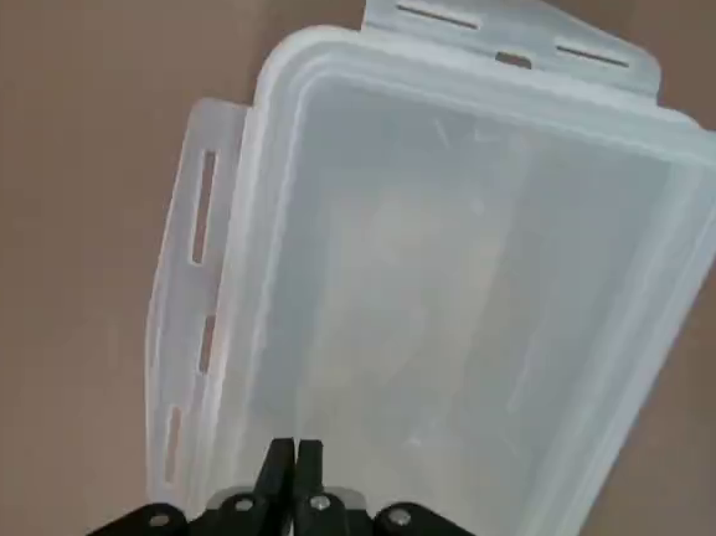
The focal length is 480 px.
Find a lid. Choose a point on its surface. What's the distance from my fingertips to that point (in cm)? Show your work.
Where the fingertips would meet: at (296, 458), depth ~ 15.6 cm
Lid: at (446, 262), depth ~ 27.9 cm
Forward = object depth - fingertip depth = 27.9 - 15.6 = 12.3 cm
Right of the fingertips ~ 8.0 cm
Down from the fingertips ~ -7.1 cm
Distance = sqrt(forward**2 + right**2 + down**2) = sqrt(12.3**2 + 8.0**2 + (-7.1)**2) = 16.3 cm
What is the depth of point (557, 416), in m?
0.31
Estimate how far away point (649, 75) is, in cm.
24.9
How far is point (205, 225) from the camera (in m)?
0.27
